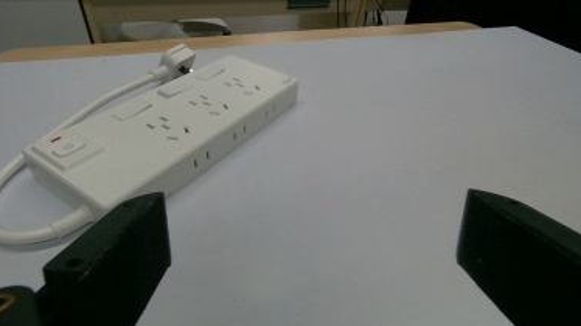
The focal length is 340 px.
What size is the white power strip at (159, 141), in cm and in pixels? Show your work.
True span ≈ 21.6 cm
Endpoints: (51, 190), (295, 82)
Span in the image = √((295 - 51)² + (190 - 82)²) = 267 px
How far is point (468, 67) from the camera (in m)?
0.447
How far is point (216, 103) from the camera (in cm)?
27.8
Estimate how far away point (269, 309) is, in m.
0.178
